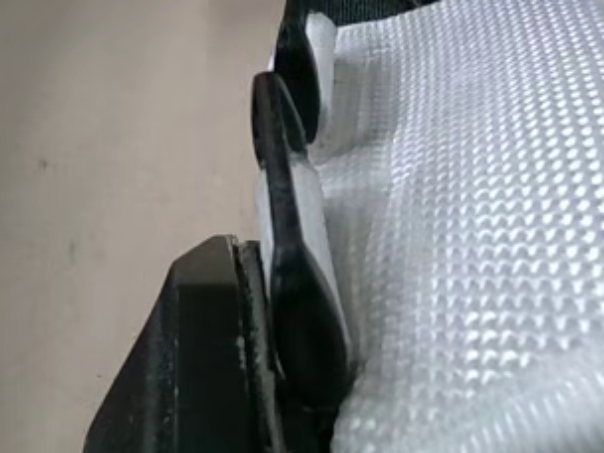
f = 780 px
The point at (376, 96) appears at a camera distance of 4in.
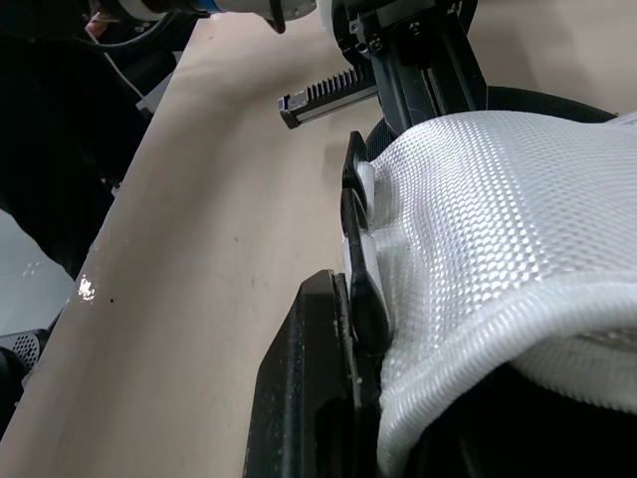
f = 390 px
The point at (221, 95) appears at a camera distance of 10in.
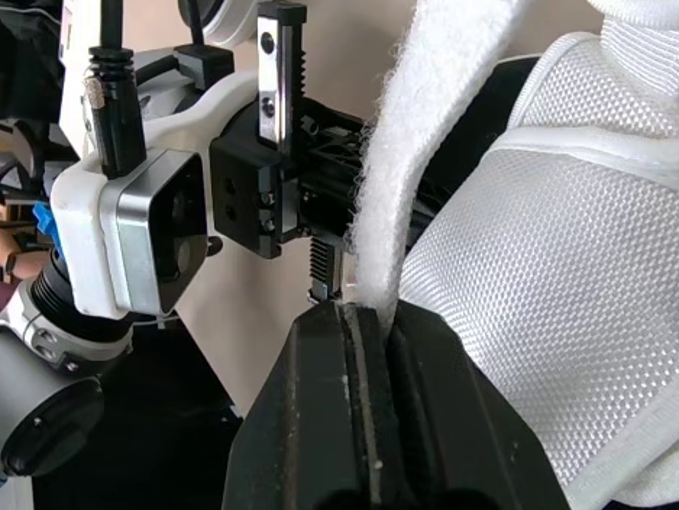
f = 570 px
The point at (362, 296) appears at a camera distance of 4in.
